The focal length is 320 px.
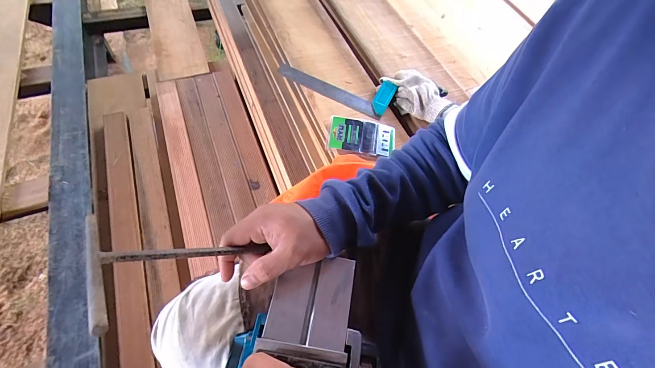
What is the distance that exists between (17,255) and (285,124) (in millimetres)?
1803

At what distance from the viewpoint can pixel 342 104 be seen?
0.80m

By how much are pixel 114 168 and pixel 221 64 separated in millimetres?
614

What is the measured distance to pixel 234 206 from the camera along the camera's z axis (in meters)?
0.94

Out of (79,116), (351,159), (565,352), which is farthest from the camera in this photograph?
(79,116)

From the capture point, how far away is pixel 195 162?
1.03 meters

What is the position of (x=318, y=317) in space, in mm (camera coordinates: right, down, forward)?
(-9, 124, 296)

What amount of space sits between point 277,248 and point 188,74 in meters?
1.27

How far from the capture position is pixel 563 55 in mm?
221

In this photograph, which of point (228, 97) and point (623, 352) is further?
point (228, 97)

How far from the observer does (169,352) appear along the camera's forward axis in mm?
348

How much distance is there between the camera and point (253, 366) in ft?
0.74

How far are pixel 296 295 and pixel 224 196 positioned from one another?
0.72 m

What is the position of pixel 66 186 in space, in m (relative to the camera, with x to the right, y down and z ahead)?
(-0.735, 0.008, 0.897)

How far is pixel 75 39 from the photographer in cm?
128.5

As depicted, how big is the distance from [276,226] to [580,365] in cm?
24.0

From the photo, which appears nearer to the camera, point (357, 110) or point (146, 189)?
point (357, 110)

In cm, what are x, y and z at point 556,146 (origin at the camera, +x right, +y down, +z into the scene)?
(15.7, -2.6, 21.9)

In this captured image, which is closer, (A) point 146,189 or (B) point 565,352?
(B) point 565,352

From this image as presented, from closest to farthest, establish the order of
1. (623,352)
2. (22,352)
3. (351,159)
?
(623,352) < (351,159) < (22,352)

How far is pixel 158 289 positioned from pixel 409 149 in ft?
2.46

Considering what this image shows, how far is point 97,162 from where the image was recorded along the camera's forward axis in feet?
3.46

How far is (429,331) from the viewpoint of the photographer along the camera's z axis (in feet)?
1.00
